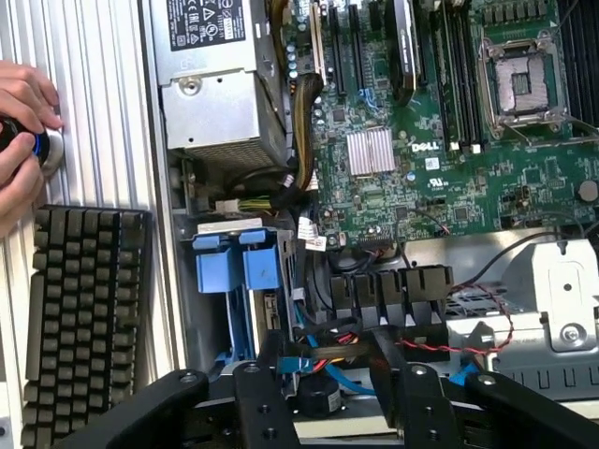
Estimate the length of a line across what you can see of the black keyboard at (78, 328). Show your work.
True size ≈ 12.1 cm
Edge pixels: (29, 326), (136, 332)
Apparent size = √((136 - 29)² + (332 - 326)²) = 107 px
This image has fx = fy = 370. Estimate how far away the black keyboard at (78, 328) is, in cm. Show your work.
Depth = focal length × true size / apparent size = 370 × 12.1 / 107 = 41.8 cm
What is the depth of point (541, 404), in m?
0.086
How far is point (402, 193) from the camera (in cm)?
37.5
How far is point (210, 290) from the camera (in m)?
0.251
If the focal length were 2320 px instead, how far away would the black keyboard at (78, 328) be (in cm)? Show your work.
Depth = focal length × true size / apparent size = 2320 × 12.1 / 107 = 262.4 cm
